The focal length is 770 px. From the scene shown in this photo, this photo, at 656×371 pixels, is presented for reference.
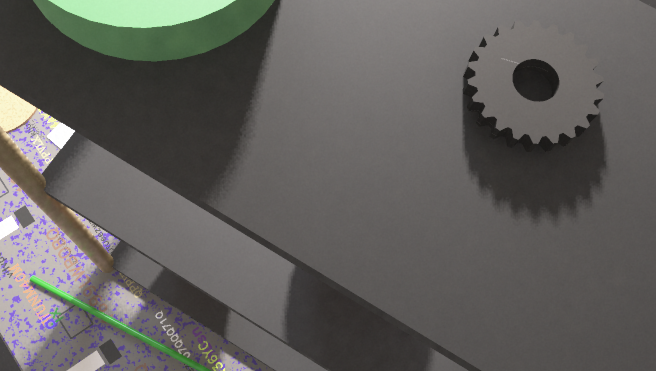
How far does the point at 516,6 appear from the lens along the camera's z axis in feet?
0.98

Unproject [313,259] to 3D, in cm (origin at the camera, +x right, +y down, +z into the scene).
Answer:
(-0.5, 2.5, 26.3)

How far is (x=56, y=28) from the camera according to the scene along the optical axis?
0.28 metres

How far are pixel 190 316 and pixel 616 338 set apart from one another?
491 millimetres

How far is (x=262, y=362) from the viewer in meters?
0.69

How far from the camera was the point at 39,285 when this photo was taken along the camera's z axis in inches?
27.60

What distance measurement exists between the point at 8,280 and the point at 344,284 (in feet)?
1.77

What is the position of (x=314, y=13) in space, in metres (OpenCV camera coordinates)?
(-0.005, -0.065, 0.294)

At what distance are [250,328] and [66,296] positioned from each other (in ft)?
0.56

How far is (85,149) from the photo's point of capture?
50.4 centimetres

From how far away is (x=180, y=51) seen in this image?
0.916 feet

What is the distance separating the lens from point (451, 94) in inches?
11.28

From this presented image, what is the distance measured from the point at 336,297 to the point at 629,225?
23.9 centimetres

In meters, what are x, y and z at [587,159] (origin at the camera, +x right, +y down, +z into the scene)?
(0.093, -0.009, 0.281)

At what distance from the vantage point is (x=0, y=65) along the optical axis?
279 mm

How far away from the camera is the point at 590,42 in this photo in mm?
297
